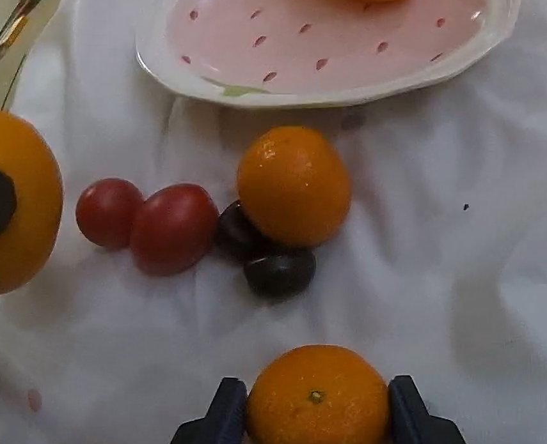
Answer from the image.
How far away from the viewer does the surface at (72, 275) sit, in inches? 6.7 in.
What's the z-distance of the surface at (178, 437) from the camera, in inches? 3.4 in.
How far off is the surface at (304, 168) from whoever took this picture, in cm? 12.6 cm.
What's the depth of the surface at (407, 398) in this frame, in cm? 9.4 cm.
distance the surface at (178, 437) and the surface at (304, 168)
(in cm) 8.7 cm.
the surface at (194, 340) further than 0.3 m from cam No.
